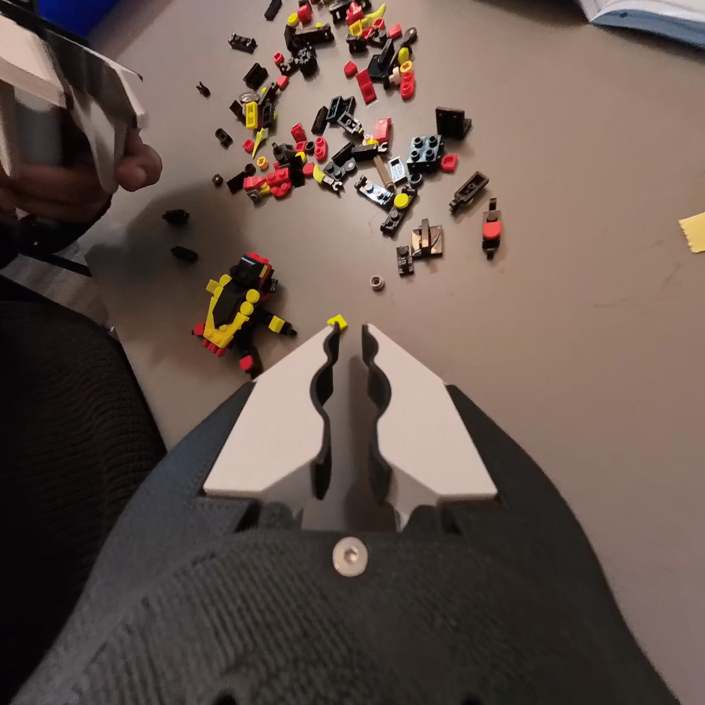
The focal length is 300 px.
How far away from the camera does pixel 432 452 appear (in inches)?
2.85

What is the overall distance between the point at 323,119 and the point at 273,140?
0.042 m

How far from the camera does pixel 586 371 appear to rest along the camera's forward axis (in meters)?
0.126

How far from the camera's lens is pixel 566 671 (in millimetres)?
39

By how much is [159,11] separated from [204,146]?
20.4 centimetres

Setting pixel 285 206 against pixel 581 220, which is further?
pixel 285 206

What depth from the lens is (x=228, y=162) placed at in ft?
0.749

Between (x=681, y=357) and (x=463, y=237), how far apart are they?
0.336 ft

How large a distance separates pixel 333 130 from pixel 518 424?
0.210m

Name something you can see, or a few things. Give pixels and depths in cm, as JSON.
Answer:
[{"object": "table", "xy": [572, 305], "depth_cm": 13.2}, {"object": "small grey round stud", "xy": [377, 282], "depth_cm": 16.7}, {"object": "partly built model", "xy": [238, 309], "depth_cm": 17.5}]

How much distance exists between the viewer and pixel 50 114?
16.3cm

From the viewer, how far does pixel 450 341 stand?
14.8cm

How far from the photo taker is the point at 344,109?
0.194m

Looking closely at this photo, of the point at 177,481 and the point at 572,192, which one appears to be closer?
the point at 177,481

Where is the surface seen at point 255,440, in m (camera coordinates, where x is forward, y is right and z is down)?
(0.075, -0.025, 0.022)

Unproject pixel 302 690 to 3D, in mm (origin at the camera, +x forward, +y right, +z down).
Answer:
(37, -6, 43)

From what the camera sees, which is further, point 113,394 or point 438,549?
point 113,394

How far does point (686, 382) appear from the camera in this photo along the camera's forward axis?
4.50 inches
